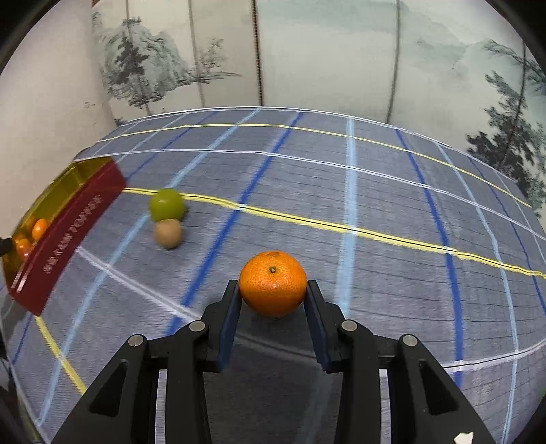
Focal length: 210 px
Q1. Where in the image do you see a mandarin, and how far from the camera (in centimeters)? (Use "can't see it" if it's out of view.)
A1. 272,283, 10.5cm

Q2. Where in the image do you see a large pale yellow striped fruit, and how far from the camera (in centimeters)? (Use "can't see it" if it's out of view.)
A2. can't see it

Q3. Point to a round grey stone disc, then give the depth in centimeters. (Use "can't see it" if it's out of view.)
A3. can't see it

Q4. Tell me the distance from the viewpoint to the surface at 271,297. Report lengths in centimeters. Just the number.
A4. 10.4

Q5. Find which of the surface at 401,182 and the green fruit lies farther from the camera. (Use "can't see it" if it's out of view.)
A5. surface at 401,182

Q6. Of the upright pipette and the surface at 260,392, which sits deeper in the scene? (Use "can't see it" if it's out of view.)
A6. can't see it

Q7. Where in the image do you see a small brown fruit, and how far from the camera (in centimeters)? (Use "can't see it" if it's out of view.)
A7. 167,233, 15.7cm

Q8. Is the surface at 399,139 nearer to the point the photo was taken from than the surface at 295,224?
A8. nope

